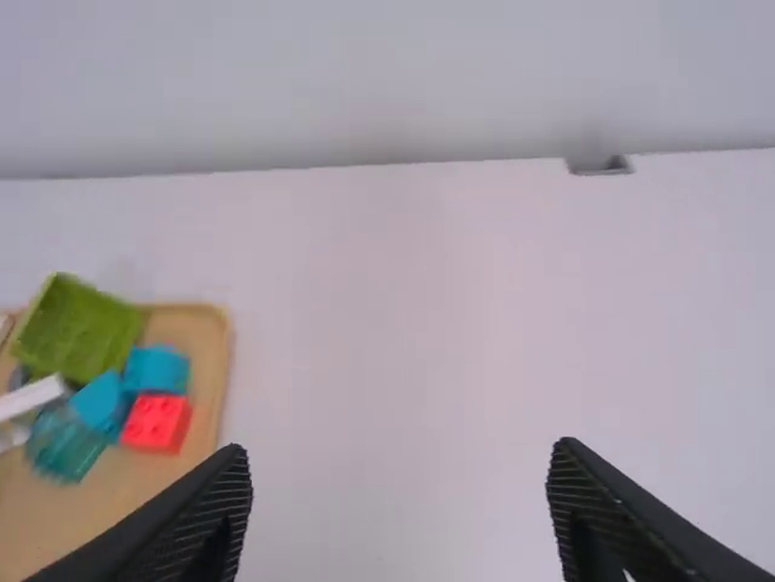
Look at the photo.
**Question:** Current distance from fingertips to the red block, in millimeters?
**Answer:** About 253 mm

